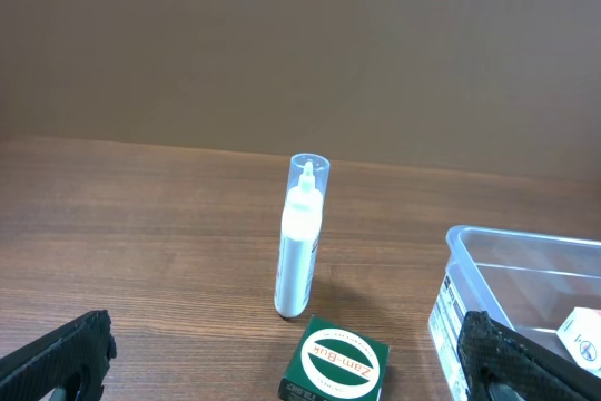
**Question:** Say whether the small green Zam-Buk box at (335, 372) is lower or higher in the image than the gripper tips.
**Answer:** Lower

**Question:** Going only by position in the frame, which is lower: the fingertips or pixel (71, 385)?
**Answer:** Pixel (71, 385)

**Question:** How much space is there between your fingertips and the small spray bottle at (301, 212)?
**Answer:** 17.9 centimetres

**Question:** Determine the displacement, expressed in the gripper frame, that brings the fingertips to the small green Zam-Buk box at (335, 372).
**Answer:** Right 3.4 centimetres, down 14.4 centimetres, forward 10.2 centimetres

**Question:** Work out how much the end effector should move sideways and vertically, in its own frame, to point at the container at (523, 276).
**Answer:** Right 20.3 centimetres, down 12.1 centimetres

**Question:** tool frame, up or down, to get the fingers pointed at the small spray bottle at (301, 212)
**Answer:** Down

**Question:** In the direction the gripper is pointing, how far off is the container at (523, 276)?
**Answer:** 17.8 centimetres

